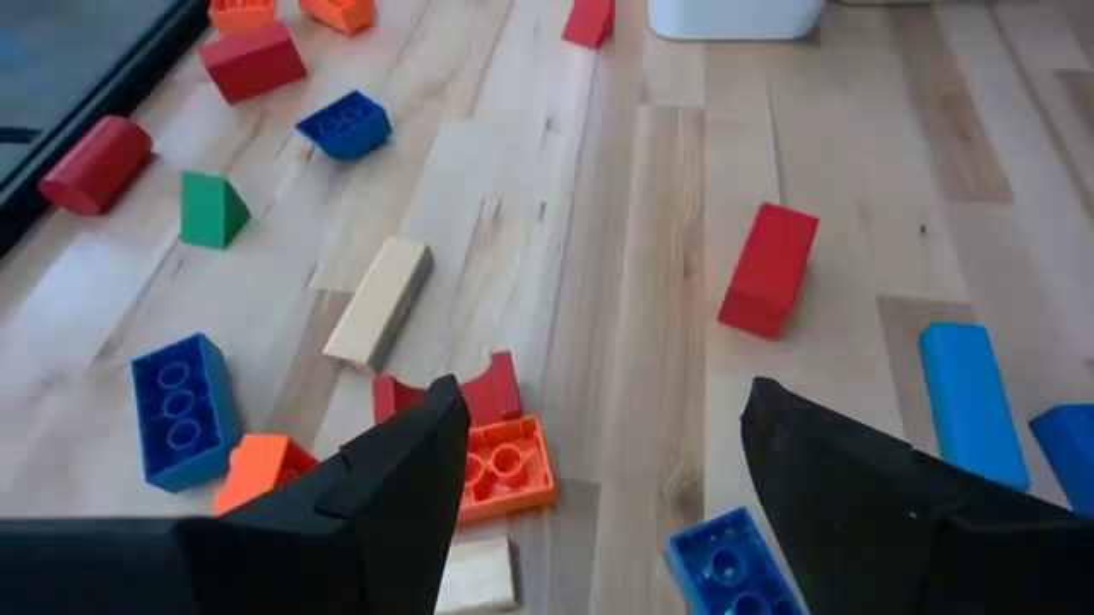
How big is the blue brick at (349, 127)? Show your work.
Physical size ≈ 4.5 cm
Edge pixels: (318, 146), (381, 109)
Size in the image = √((381 − 318)² + (146 − 109)²) = 73 px
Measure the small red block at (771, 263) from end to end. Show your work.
Physical size ≈ 6.5 cm
Edge pixels: (749, 330), (790, 208)
Size in the image = √((790 − 749)² + (330 − 208)²) = 129 px
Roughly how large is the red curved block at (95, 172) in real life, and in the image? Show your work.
Physical size ≈ 6.5 cm
Edge pixels: (63, 206), (140, 128)
Size in the image = √((140 − 63)² + (206 − 128)²) = 110 px
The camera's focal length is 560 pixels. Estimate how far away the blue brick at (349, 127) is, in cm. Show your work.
Depth = focal length × physical size / size in the image = 560 × 4.5 / 73 = 34.5 cm
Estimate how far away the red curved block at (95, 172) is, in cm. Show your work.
Depth = focal length × physical size / size in the image = 560 × 6.5 / 110 = 33.1 cm
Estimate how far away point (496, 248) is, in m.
0.310
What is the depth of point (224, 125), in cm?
38.1
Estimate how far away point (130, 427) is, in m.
0.257
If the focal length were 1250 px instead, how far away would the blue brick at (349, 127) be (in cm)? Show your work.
Depth = focal length × physical size / size in the image = 1250 × 4.5 / 73 = 77.1 cm
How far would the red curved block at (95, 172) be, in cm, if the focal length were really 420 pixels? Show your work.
Depth = focal length × physical size / size in the image = 420 × 6.5 / 110 = 24.8 cm
